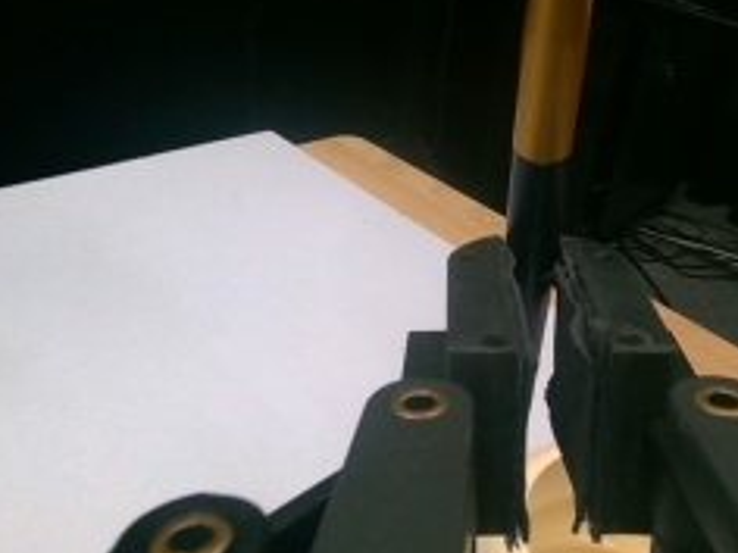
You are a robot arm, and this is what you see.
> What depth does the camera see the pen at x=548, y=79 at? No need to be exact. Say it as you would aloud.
Eight centimetres
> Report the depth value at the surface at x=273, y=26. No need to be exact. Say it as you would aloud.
One hundred forty centimetres
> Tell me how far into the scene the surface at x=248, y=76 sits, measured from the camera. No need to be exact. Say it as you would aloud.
One hundred forty-two centimetres
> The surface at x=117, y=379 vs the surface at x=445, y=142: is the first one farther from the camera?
No
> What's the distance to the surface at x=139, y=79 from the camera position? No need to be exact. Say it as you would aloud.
One hundred twenty-eight centimetres
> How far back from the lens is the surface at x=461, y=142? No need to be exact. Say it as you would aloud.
One hundred sixty-one centimetres
